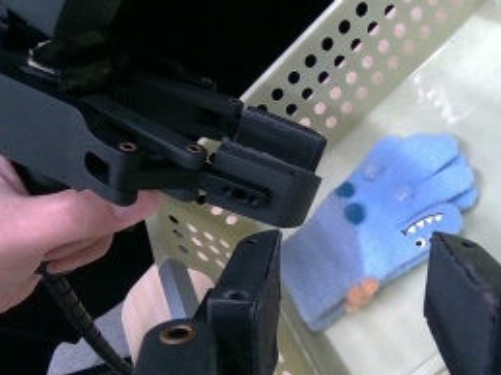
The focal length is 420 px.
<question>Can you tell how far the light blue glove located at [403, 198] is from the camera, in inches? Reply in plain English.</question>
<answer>From the viewpoint of this photo, the light blue glove located at [403, 198] is 9.8 inches away.</answer>
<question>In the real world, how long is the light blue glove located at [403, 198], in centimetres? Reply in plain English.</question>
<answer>The longest side of the light blue glove located at [403, 198] is approximately 13.1 centimetres.</answer>
